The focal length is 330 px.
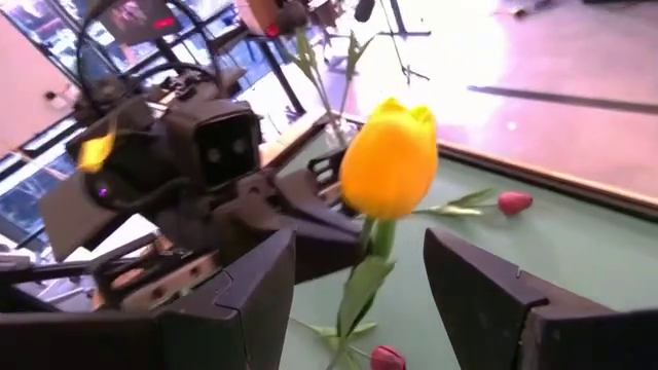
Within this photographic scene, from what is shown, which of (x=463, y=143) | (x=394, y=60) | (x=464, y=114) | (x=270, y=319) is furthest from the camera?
(x=394, y=60)

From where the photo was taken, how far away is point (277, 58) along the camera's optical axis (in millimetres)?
2802

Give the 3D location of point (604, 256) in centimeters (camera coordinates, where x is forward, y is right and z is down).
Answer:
(40.4, 32.8, 8.7)

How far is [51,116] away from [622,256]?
3445 mm

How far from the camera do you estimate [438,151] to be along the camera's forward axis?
0.645 metres

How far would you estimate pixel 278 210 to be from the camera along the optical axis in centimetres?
20.3

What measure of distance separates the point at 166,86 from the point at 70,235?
0.610 meters

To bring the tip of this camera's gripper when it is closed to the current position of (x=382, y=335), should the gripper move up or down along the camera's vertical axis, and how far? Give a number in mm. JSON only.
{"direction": "down", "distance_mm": 184}

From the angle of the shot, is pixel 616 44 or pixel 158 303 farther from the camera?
pixel 616 44

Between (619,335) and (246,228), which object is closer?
(619,335)

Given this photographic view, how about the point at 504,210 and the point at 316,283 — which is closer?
the point at 504,210

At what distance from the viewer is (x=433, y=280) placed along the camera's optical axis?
98 mm

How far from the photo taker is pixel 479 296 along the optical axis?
2.93 inches

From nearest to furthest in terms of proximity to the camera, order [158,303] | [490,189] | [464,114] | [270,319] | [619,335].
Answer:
1. [619,335]
2. [270,319]
3. [158,303]
4. [490,189]
5. [464,114]

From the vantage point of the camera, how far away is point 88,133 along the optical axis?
0.212 m

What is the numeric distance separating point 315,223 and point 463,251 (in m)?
0.095

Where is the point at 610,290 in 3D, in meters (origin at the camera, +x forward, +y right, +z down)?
(0.377, 0.313, 0.120)

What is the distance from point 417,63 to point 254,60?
151.1 centimetres

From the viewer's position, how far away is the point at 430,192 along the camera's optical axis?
0.594 meters

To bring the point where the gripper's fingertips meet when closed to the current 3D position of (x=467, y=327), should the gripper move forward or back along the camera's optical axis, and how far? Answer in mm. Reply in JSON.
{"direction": "back", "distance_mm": 29}

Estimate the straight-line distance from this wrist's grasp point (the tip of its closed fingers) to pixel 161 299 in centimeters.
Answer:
11.5

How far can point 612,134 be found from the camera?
5.123ft

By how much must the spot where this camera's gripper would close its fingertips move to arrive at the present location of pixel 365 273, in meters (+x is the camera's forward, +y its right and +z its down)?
(0.047, 0.003, 0.023)

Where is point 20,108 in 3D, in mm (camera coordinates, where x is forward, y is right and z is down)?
(2457, -2347, -570)

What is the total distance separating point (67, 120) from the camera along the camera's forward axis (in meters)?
2.670

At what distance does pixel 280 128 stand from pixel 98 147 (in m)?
2.863

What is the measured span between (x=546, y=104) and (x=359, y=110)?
4.292 ft
